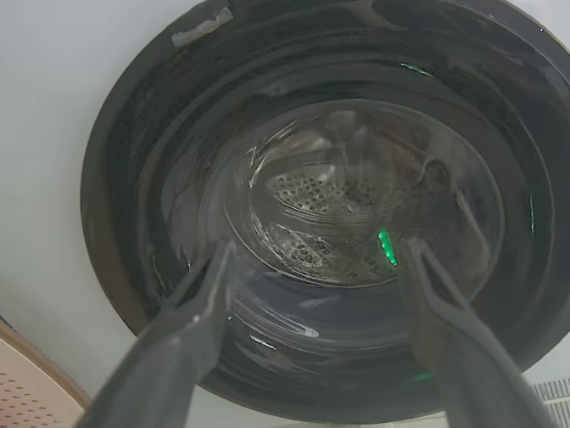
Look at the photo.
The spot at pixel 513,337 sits 42 cm from the camera.
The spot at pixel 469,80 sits 31 cm from the camera.
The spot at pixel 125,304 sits 45 cm from the camera.
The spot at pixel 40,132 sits 41 cm from the camera.
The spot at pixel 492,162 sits 35 cm from the camera.
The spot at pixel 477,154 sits 36 cm from the camera.
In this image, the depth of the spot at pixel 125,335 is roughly 54 cm.
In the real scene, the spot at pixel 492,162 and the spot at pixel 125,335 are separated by 47 cm, point to point.
